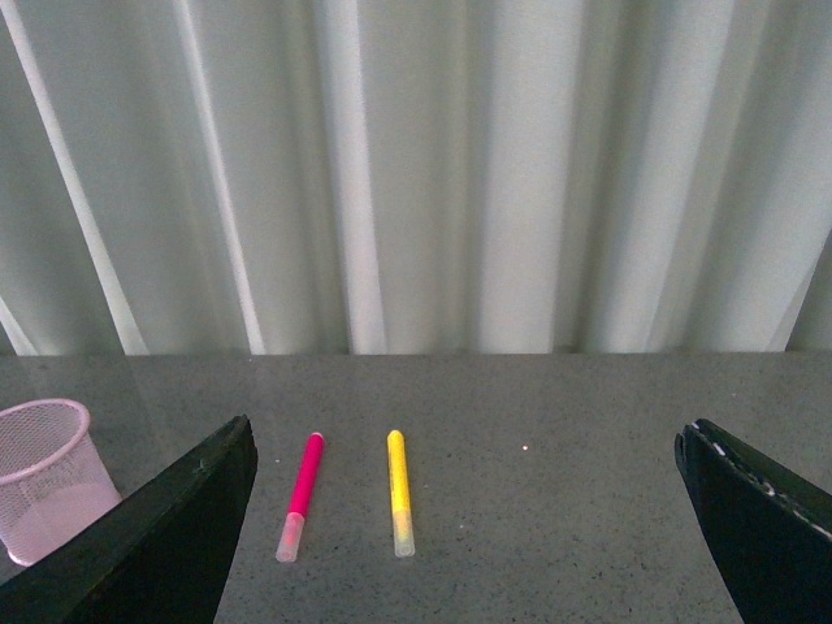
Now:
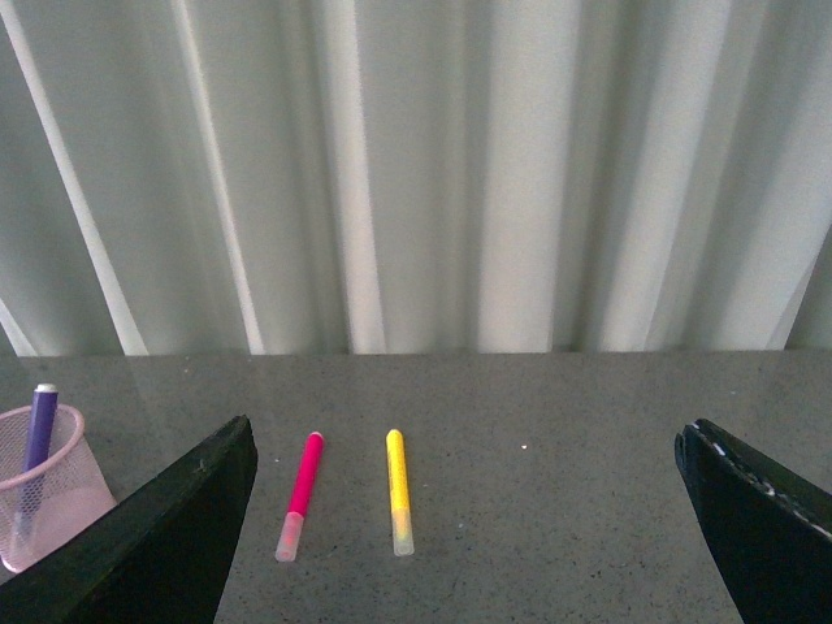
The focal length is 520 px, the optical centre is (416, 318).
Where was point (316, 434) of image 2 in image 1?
[317, 435]
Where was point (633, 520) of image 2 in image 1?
[634, 522]
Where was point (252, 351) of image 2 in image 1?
[253, 351]
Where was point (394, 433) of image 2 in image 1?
[395, 434]
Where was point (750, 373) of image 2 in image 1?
[751, 375]
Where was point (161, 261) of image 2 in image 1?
[162, 261]
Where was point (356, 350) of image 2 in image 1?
[357, 350]
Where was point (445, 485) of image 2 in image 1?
[446, 486]
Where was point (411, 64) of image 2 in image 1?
[413, 64]
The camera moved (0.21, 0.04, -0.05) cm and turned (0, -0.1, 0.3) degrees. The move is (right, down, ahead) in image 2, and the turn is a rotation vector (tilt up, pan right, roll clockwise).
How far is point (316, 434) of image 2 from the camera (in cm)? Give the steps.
Same point in image 1: (317, 435)
Lens distortion: small
Without the rotation = (317, 435) rotated by (0, 0.1, -0.3) degrees = (319, 435)
Parallax in x = 319 − 316 = 3 px, too small to triangulate
Depth ≈ 51.0 cm
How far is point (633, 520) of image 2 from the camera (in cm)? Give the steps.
Same point in image 1: (634, 522)
Lens distortion: small
Without the rotation = (634, 522) rotated by (0, 0.1, -0.3) degrees = (636, 521)
Parallax in x = 636 − 633 = 3 px, too small to triangulate
Depth ≈ 42.5 cm
